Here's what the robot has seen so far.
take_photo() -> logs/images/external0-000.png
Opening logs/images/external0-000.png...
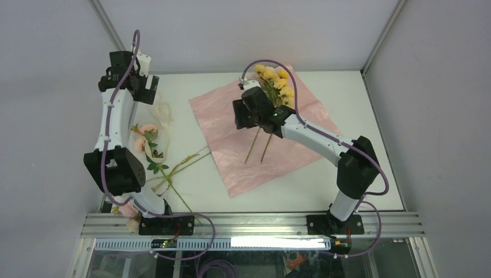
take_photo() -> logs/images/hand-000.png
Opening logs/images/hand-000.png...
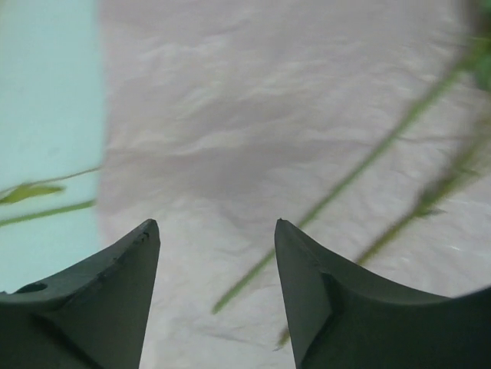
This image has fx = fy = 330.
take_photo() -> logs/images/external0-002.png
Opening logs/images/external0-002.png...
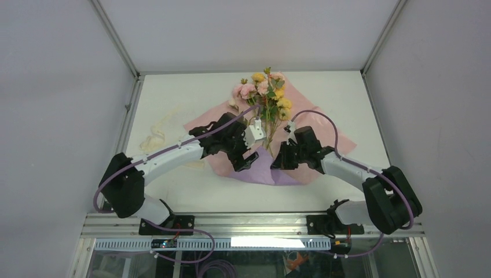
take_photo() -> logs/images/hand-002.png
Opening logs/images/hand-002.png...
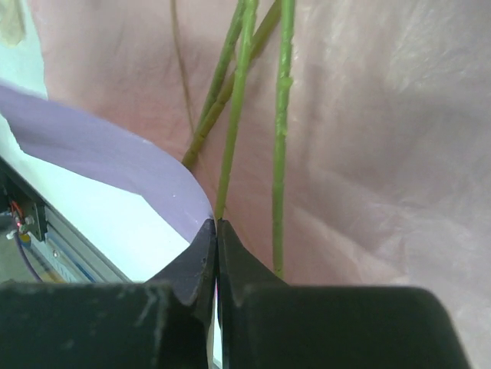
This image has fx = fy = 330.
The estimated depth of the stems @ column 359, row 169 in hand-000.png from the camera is 293 mm.
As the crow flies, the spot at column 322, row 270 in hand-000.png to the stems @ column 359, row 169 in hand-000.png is 222 mm.
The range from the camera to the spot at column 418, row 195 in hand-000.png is 287 mm.
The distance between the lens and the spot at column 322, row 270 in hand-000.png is 88 mm.
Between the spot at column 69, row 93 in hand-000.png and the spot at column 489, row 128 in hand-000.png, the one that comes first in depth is the spot at column 489, row 128 in hand-000.png.
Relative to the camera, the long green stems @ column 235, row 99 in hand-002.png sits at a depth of 170 mm.
